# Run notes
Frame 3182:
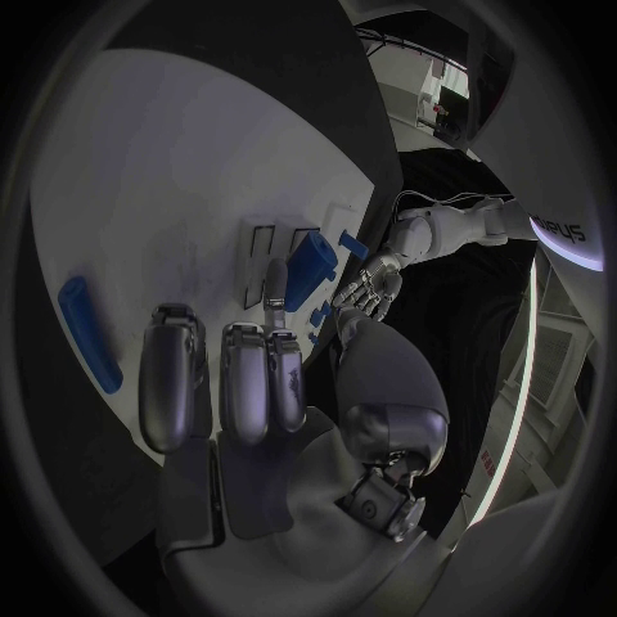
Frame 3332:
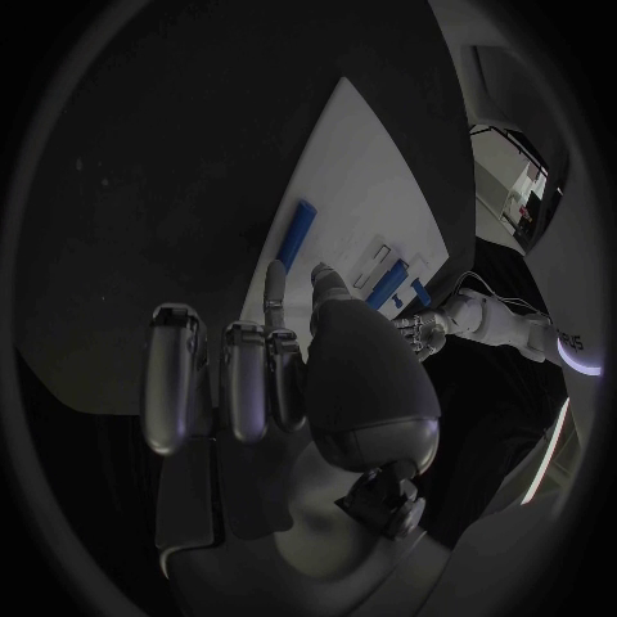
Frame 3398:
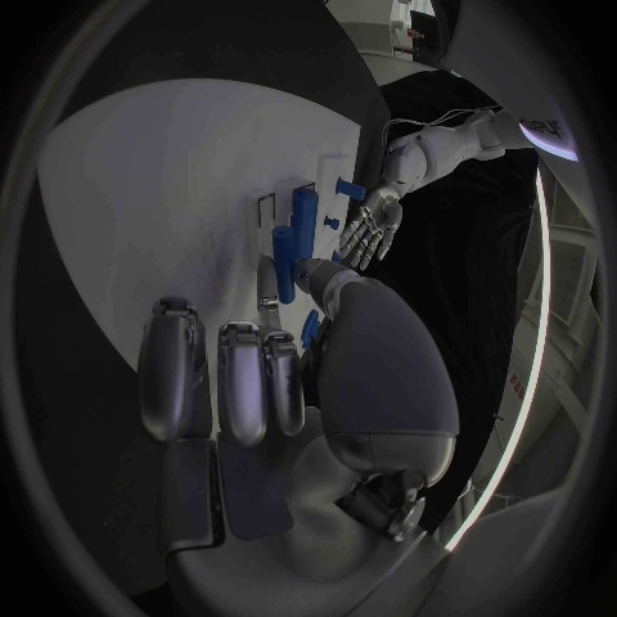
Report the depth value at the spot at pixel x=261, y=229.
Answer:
About 0.126 meters.
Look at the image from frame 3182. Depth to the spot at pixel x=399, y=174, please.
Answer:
About 0.408 meters.
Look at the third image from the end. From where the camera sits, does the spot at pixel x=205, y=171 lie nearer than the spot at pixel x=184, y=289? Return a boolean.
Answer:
True
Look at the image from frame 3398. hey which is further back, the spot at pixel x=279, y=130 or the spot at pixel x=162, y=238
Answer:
The spot at pixel x=279, y=130.
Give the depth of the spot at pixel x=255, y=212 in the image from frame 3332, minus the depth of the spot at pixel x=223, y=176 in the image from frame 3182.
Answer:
0.036 meters.
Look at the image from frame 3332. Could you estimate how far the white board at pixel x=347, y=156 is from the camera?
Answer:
About 0.101 meters.
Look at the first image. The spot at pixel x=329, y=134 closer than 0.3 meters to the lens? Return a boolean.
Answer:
True
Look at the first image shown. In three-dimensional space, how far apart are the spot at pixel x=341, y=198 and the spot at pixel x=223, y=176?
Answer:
About 0.154 meters.
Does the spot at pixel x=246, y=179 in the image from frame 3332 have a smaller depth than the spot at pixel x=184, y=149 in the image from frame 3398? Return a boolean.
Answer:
False
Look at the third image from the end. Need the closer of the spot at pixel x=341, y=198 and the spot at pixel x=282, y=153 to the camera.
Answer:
The spot at pixel x=282, y=153.
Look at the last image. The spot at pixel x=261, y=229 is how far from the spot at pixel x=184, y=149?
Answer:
About 0.072 meters.
